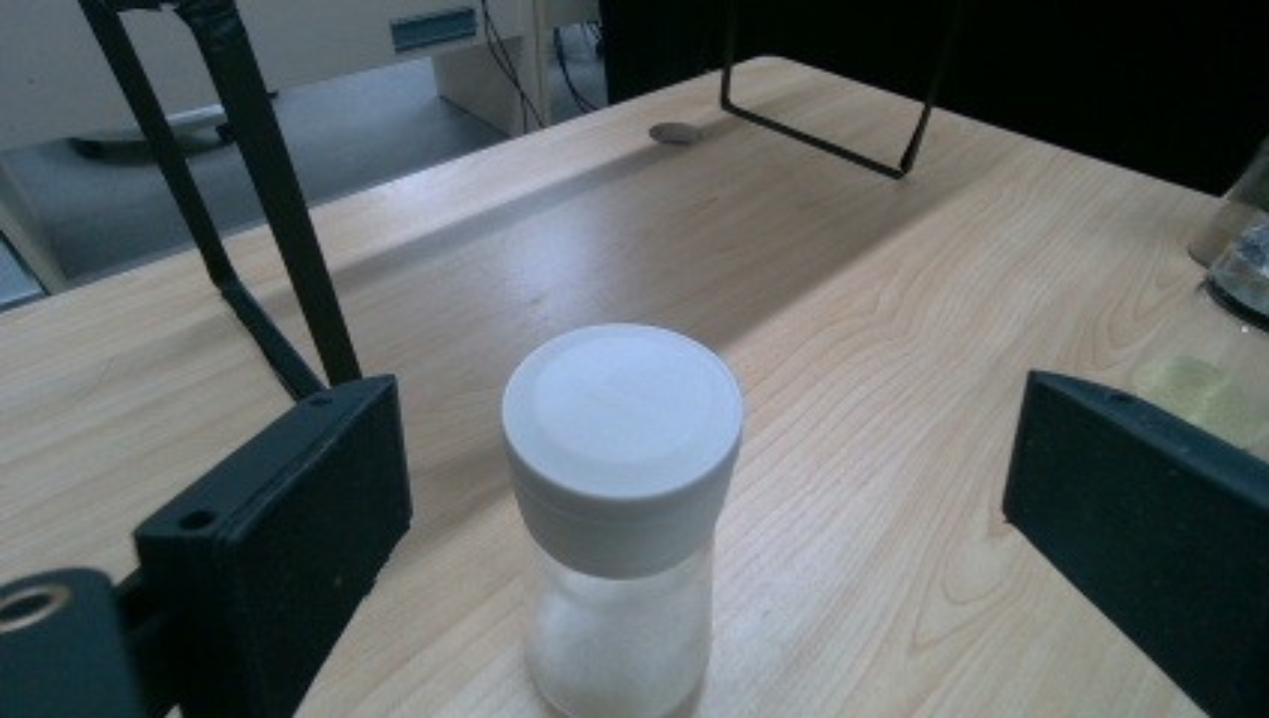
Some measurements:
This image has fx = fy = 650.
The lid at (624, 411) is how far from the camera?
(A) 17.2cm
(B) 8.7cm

A

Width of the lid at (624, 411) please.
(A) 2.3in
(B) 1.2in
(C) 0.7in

A

